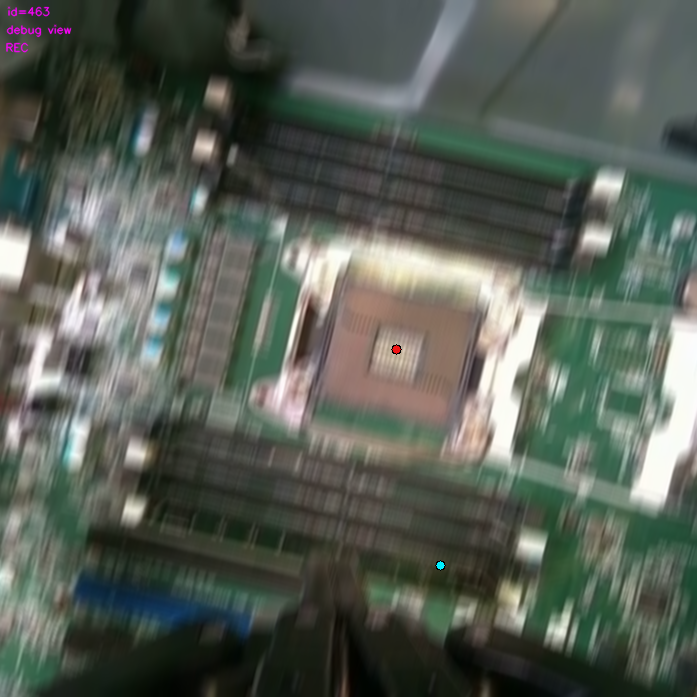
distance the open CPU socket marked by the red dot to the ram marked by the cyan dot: 8.6 cm
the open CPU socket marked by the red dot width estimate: 8.6 cm
